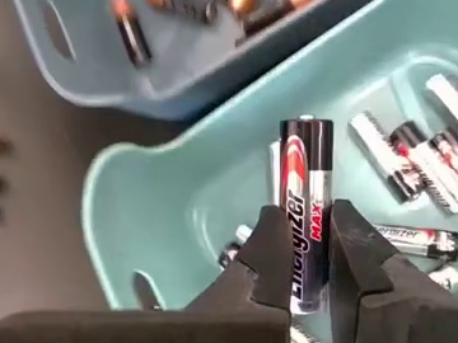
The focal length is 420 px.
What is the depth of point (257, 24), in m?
0.24
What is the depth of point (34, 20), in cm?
20.8
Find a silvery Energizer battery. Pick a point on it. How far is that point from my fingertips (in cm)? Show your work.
Where the fingertips would meet: pixel (289, 228), depth ≈ 10.9 cm
Silvery Energizer battery: pixel (393, 165), depth ≈ 20.3 cm
Ahead = object depth − fingertip depth = 20.3 − 10.9 = 9.4 cm
Right of the fingertips ≈ 6.0 cm
Down from the fingertips ≈ -1.5 cm
Total distance = √(ahead² + right² + down²) = √(9.4² + 6.0² + (-1.5)²) = 11.3 cm
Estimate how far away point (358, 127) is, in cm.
21.5
